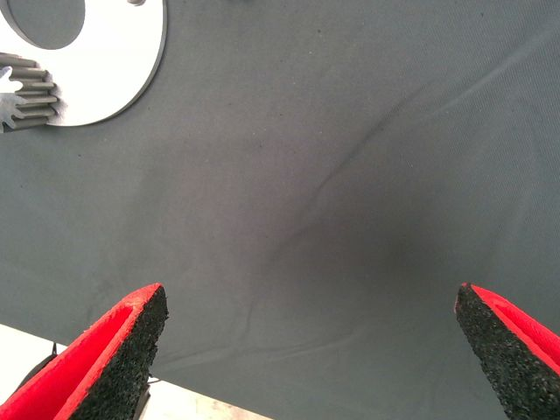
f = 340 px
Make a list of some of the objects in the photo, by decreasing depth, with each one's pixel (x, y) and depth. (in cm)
white ring plate: [117, 52]; 19.1 cm
gray metal gear: [26, 101]; 17.9 cm

